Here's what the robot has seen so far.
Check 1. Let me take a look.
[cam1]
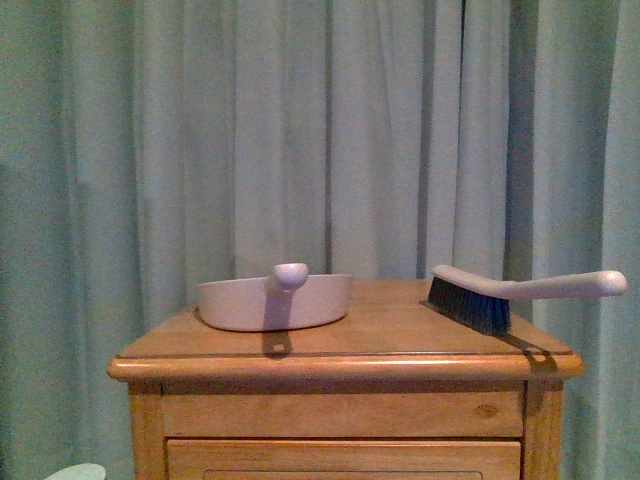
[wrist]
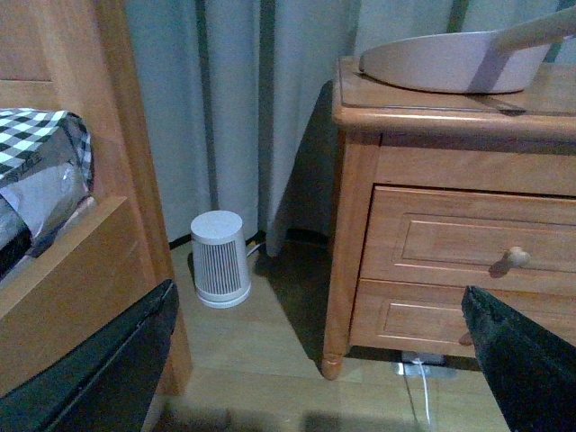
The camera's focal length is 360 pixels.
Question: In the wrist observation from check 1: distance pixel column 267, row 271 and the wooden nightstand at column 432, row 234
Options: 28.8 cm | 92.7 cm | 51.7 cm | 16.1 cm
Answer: 51.7 cm

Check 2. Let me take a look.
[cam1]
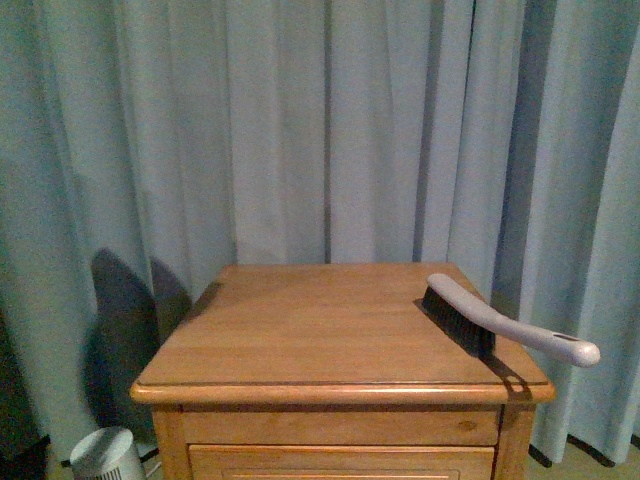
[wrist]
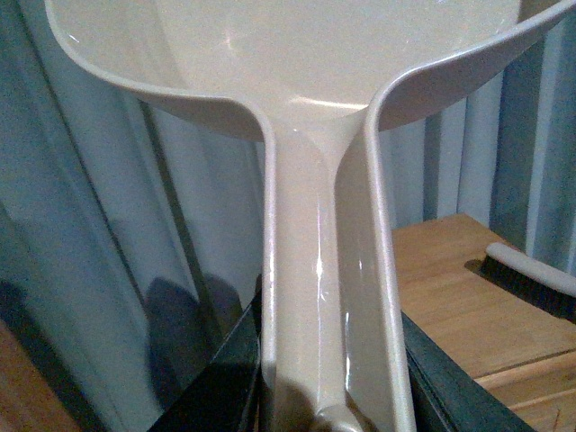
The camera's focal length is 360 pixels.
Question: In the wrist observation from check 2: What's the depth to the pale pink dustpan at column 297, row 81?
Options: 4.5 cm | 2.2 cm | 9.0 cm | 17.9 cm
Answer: 17.9 cm

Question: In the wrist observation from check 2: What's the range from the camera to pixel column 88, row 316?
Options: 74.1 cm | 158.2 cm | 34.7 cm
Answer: 74.1 cm

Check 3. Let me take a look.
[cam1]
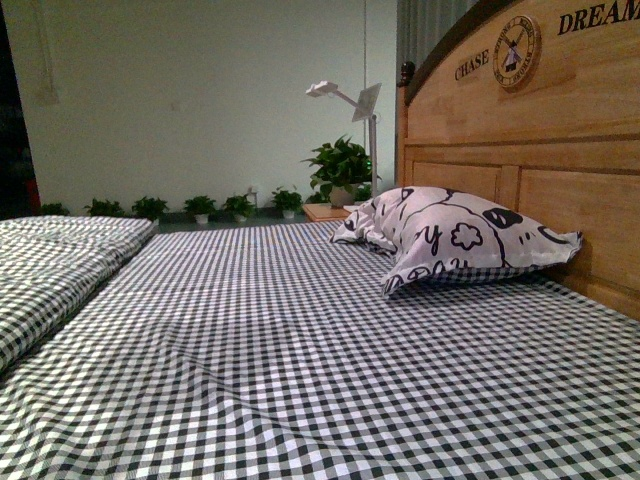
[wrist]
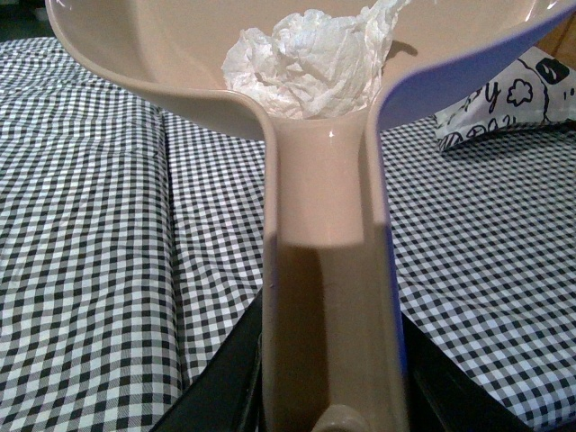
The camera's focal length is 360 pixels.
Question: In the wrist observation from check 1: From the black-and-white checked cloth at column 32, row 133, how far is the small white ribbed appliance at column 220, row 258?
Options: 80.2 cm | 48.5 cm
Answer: 48.5 cm

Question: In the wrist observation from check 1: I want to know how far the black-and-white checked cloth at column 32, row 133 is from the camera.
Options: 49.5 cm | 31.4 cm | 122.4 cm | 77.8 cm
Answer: 31.4 cm

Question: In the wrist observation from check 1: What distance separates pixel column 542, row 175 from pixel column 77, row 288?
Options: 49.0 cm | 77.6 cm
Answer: 49.0 cm

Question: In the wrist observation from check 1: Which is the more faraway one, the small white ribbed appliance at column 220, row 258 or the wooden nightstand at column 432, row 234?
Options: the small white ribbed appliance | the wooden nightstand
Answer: the small white ribbed appliance

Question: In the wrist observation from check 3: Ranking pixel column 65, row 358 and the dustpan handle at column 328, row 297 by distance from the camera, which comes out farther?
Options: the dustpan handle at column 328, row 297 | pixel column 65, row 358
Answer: pixel column 65, row 358

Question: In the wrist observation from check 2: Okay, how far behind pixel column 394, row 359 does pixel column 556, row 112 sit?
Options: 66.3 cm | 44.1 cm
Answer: 66.3 cm

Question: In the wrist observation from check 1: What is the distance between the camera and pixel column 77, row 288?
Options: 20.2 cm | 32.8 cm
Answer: 32.8 cm

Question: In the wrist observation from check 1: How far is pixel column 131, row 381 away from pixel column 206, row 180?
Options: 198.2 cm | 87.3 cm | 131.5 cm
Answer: 87.3 cm

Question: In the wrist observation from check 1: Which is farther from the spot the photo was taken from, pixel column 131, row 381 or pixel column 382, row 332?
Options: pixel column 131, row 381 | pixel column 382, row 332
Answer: pixel column 382, row 332

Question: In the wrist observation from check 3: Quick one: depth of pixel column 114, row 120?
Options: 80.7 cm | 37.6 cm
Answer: 80.7 cm

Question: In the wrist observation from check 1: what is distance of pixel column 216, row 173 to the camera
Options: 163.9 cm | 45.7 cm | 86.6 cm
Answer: 86.6 cm

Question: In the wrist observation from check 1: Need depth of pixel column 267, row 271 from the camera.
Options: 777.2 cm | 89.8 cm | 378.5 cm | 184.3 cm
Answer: 89.8 cm

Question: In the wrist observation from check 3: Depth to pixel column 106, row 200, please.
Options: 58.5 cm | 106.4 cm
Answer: 58.5 cm

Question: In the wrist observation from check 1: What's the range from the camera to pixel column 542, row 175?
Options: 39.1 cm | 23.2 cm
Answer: 39.1 cm

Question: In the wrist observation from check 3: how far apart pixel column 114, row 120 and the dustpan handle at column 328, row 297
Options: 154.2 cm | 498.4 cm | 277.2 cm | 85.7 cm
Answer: 85.7 cm

